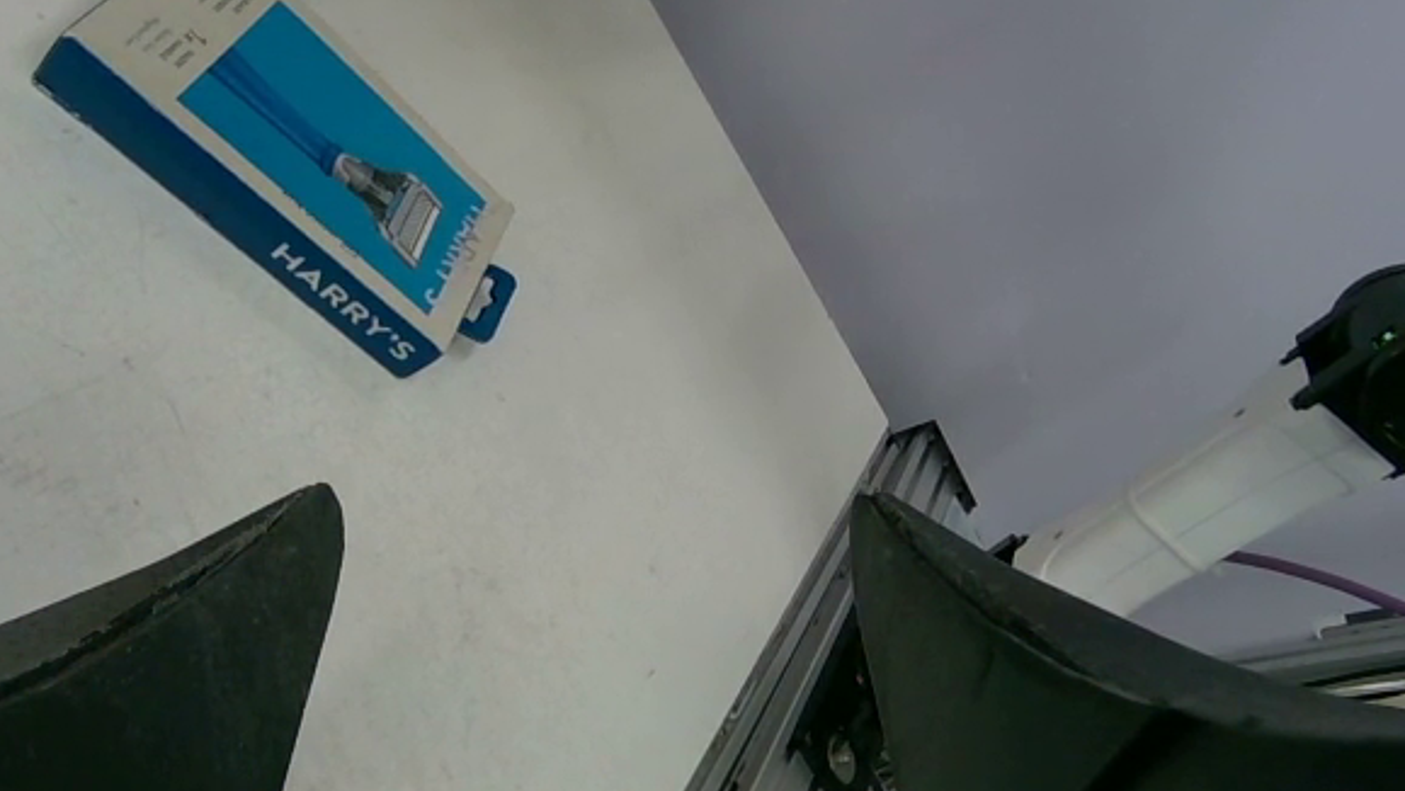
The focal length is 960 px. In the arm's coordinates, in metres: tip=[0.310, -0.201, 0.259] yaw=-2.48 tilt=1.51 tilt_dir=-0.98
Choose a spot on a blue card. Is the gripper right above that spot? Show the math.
Blue card: pixel (272, 141)
Spot straight below the gripper: (45, 749)
Offset right in the image ~ -0.004 m
Offset up in the image ~ 0.239 m
Image right, in the arm's axes = (cos(yaw), sin(yaw)) = (cos(-2.48), sin(-2.48)) = (-0.789, -0.614)
Image up, in the arm's axes = (-sin(yaw), cos(yaw)) = (0.614, -0.789)
Move = offset right * image right + offset up * image up = -0.004 * (-0.789, -0.614) + 0.239 * (0.614, -0.789) = (0.150, -0.186) m
Target = tip + move = (0.310, -0.201) + (0.150, -0.186) = (0.460, -0.387) m
Distance to move = sqrt(0.150**2 + (-0.186)**2) = 0.239 m
Lined up (within 0.02 m)? 0.239 >= 0.02, so no
